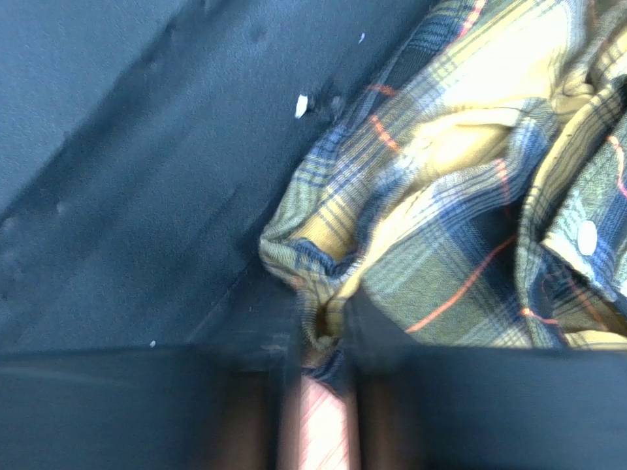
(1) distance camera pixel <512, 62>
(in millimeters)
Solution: The depth is 141 mm.
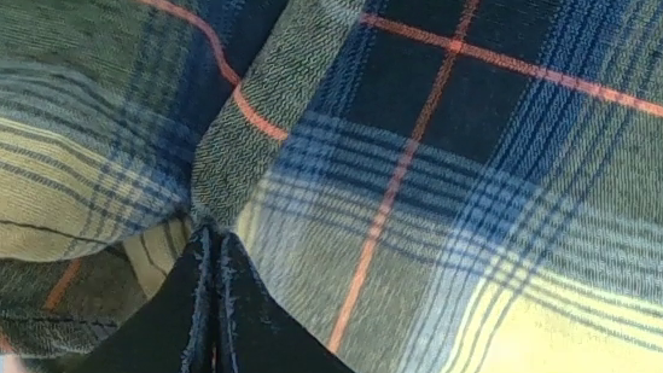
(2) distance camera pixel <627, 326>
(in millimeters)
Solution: The depth is 188 mm.
